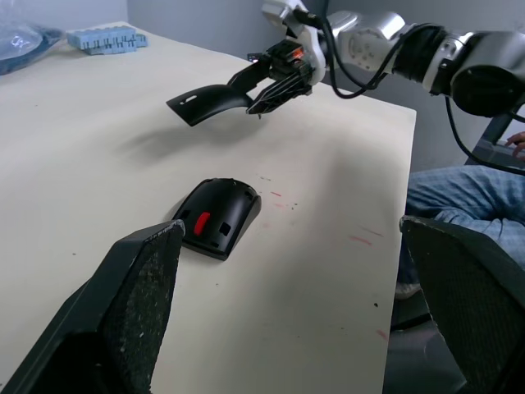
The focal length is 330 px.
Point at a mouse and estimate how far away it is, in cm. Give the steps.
Pixel: (221, 207)
Opposite edges: (187, 195), (242, 233)
Span in the image = sqrt((242 - 187)**2 + (233 - 195)**2) = 67 px
Real span ~ 5.7 cm
Distance from the camera = focal length * real span / span in the image = 330 * 5.7 / 67 = 28.1 cm
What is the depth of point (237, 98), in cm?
37.8
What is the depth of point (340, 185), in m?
0.38
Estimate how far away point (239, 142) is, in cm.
42.1
